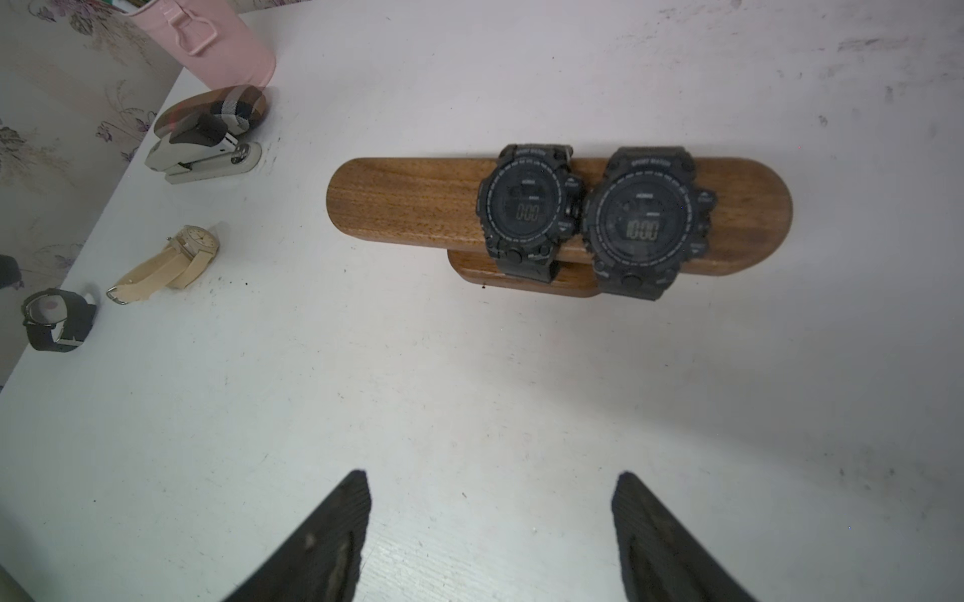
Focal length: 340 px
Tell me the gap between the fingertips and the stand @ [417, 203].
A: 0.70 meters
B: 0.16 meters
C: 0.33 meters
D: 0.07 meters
B
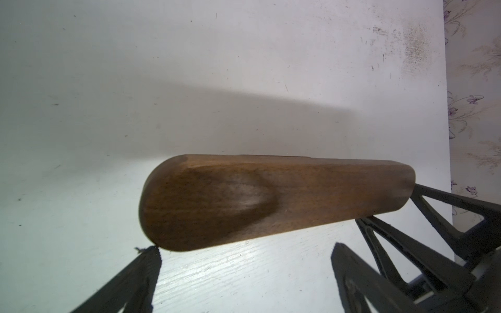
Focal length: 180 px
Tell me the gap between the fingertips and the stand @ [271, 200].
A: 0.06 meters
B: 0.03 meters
B
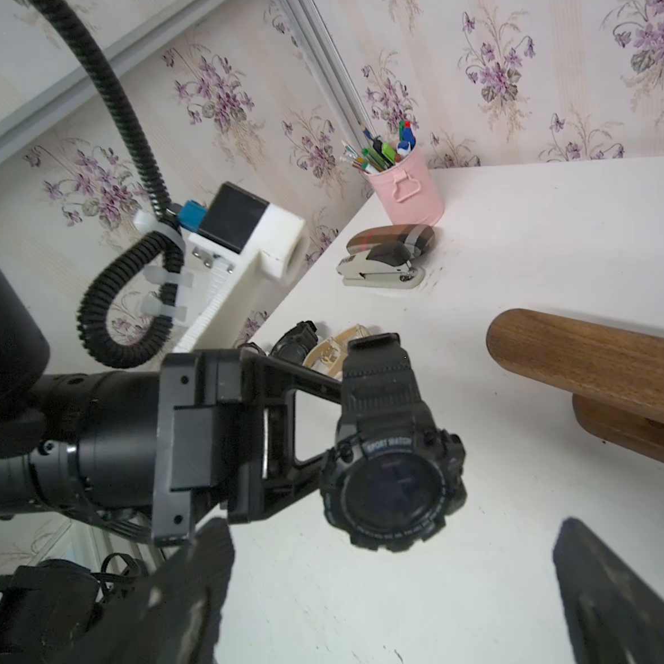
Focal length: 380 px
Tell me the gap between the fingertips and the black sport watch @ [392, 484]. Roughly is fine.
0.04 meters
